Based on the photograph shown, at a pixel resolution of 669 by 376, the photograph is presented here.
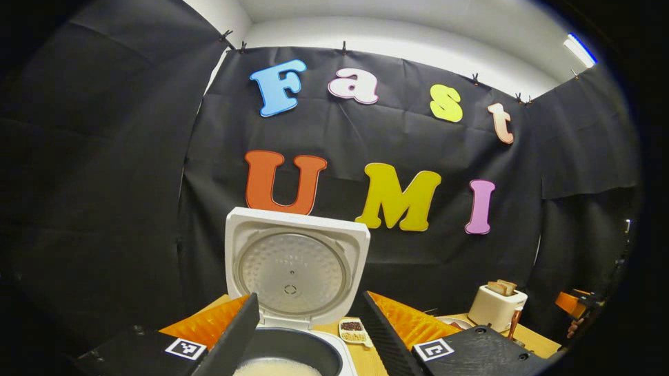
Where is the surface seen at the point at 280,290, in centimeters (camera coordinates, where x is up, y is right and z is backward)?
(-19.2, -8.7, -32.0)

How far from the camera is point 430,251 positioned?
0.814 meters

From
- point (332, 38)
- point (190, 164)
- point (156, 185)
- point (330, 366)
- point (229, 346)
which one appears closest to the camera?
point (229, 346)

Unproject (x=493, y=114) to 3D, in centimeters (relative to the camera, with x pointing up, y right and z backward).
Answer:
(44.4, 83.2, -86.5)

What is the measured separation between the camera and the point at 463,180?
84.0cm

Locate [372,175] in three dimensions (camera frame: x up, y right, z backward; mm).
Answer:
(53, 143, -828)

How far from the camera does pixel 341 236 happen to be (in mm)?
316

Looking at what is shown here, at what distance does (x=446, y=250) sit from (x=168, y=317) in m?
1.213

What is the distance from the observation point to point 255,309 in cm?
12.4

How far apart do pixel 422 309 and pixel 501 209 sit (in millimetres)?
645

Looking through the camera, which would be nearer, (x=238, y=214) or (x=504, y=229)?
(x=238, y=214)

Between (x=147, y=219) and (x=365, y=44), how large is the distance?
132.5cm

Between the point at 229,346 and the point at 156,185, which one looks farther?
the point at 156,185

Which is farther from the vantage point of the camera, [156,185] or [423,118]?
[423,118]

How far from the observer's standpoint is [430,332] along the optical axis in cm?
8.0

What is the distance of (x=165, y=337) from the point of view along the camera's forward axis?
0.170 feet

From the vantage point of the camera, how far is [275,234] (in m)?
0.310

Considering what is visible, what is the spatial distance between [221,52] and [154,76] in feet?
1.418

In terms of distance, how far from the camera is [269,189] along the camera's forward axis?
794mm

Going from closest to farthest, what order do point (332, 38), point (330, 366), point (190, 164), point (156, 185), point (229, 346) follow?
point (229, 346) → point (330, 366) → point (156, 185) → point (190, 164) → point (332, 38)

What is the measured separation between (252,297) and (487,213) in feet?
3.399

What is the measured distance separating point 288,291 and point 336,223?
154 millimetres

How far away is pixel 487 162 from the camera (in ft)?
2.810
